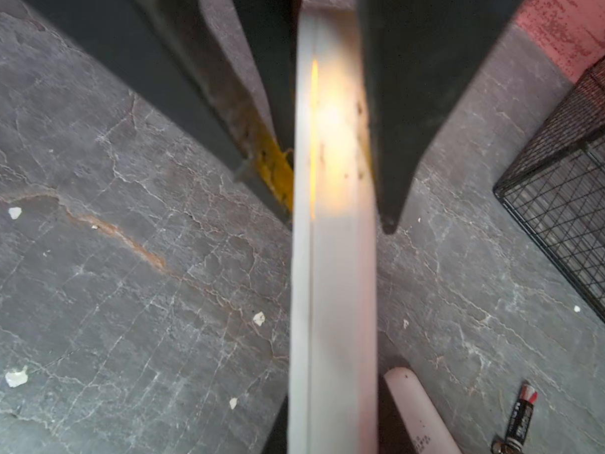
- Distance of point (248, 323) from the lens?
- Around 8.3 inches
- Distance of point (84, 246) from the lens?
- Around 7.9 inches
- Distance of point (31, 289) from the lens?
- Around 7.4 inches
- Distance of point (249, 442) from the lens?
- Around 7.5 inches
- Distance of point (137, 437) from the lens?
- Around 7.1 inches
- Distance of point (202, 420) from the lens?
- Around 7.4 inches
